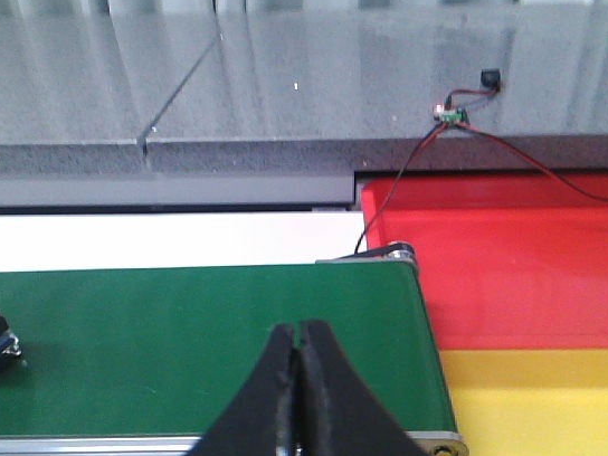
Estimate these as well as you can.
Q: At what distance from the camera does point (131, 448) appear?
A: 12.1 in
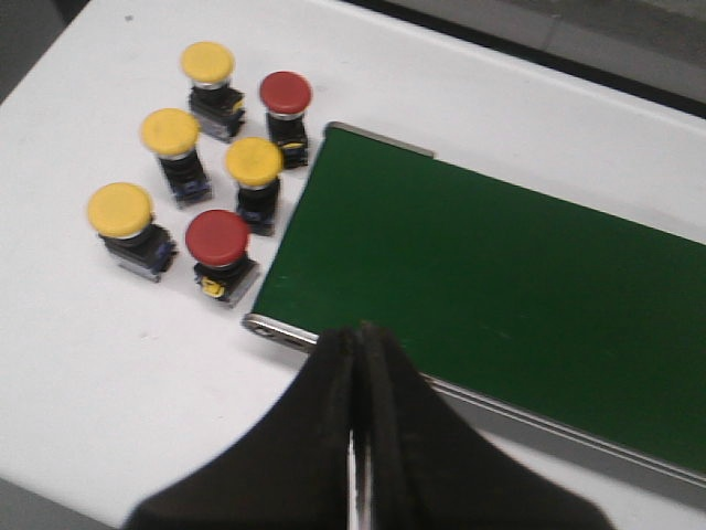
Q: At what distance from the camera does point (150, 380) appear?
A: 14.1 in
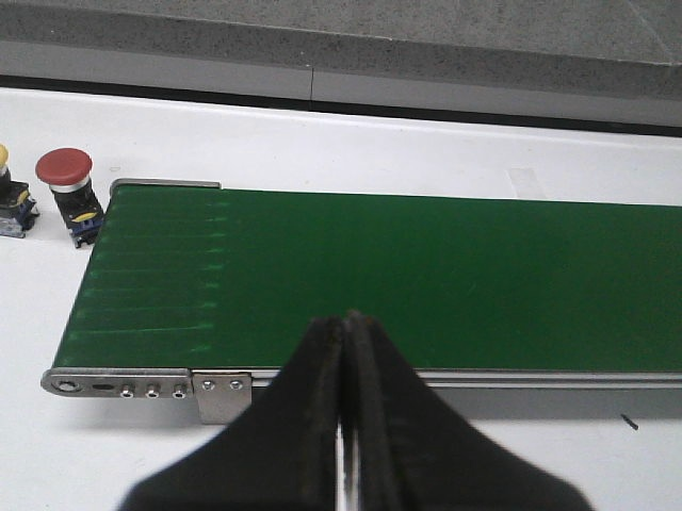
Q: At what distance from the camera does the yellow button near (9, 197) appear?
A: 16.2 in
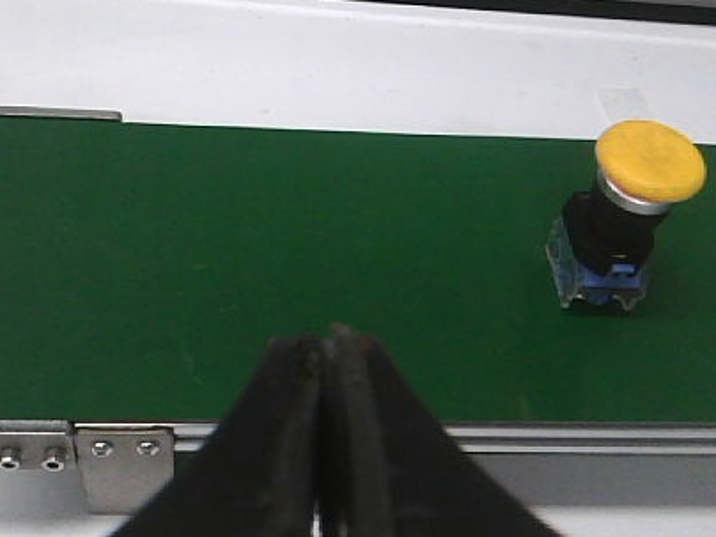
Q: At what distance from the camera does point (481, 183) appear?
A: 15.5 in
